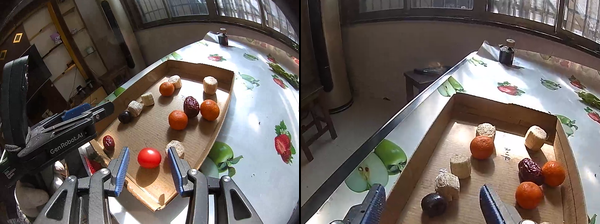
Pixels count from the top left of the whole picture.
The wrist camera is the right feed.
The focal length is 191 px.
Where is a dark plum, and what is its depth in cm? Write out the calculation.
Pixel: (433, 203)
Edges: (424, 214), (442, 196)
Span in the image = √((442 - 424)² + (214 - 196)²) = 25 px
Actual span ≈ 2.6 cm
Depth = focal length · actual span / span in the image = 191 · 2.6 / 25 = 19.9 cm
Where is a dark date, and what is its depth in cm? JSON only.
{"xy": [529, 170], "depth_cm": 21.6}
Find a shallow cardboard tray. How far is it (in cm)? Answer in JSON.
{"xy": [562, 144], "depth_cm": 25.7}
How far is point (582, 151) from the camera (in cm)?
27.8
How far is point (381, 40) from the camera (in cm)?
153.9
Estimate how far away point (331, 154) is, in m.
1.33
